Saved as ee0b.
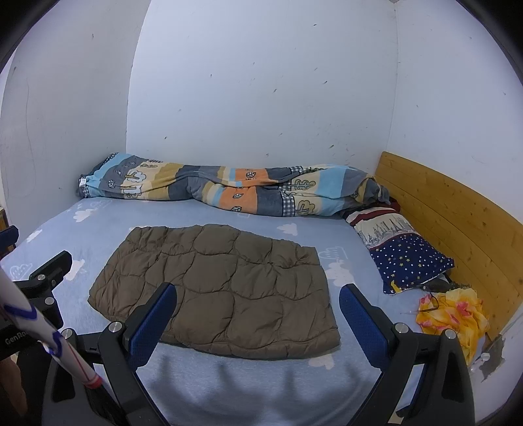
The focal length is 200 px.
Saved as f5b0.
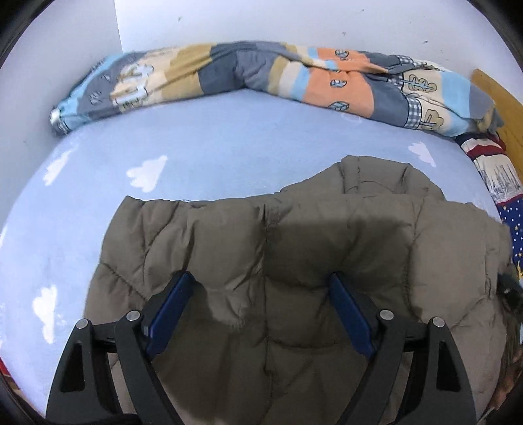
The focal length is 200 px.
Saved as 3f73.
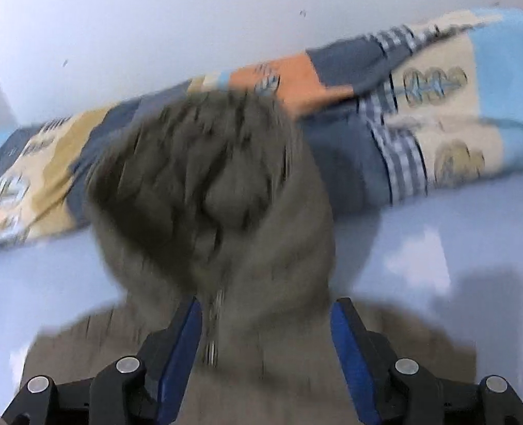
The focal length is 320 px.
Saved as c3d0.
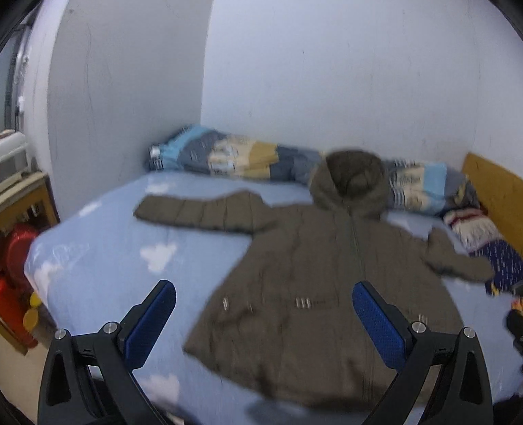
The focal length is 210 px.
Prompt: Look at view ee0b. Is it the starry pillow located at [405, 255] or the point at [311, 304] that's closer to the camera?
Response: the point at [311, 304]

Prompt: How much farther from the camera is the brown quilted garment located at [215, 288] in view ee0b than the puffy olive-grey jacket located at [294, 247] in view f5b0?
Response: 263 millimeters

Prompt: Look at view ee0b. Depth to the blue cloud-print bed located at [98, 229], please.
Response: around 609 millimeters

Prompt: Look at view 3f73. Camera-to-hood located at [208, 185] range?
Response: around 359 millimeters

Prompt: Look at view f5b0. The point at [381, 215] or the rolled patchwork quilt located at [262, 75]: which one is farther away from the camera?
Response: the rolled patchwork quilt located at [262, 75]

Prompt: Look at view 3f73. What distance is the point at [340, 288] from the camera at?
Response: around 365 millimeters

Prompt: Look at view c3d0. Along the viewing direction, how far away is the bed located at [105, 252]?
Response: around 407 millimeters

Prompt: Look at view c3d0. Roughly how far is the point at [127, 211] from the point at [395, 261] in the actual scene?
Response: around 788 millimeters

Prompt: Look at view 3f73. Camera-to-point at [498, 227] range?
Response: around 356 millimeters

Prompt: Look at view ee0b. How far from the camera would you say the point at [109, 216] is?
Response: around 710 millimeters

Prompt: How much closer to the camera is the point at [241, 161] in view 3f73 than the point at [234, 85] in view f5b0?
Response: 109 millimeters

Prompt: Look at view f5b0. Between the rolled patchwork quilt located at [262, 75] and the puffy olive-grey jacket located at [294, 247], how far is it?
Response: around 467 millimeters

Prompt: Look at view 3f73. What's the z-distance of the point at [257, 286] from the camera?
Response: around 305 millimeters

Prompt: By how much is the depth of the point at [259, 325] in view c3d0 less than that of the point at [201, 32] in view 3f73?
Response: 459 millimeters

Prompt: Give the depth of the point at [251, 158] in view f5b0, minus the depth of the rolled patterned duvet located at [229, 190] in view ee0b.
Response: -616 millimeters

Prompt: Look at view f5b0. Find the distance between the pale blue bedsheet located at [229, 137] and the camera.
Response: around 333 millimeters

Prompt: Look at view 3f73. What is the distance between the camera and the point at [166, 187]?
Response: around 351 millimeters

